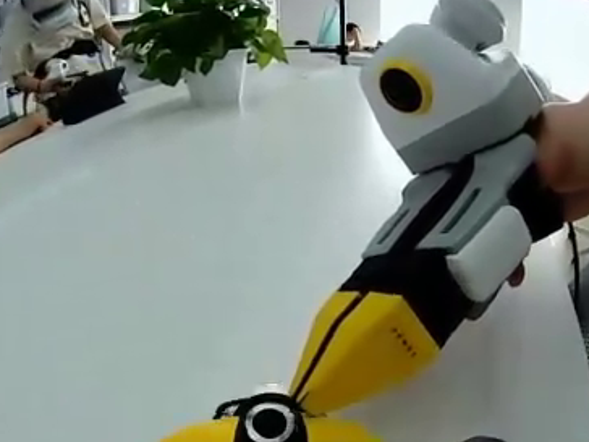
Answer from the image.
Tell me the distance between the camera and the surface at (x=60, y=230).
It's about 281 mm away.
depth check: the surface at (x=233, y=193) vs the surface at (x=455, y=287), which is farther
Probably the surface at (x=233, y=193).
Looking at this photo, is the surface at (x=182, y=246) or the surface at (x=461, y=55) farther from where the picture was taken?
The surface at (x=182, y=246) is deeper.
